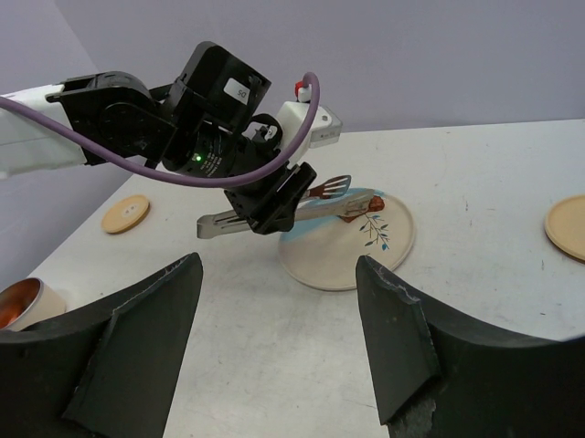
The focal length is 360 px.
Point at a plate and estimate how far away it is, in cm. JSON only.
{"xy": [320, 251], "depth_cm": 53.8}
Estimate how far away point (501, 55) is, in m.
0.577
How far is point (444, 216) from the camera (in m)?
0.524
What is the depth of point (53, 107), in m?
0.259
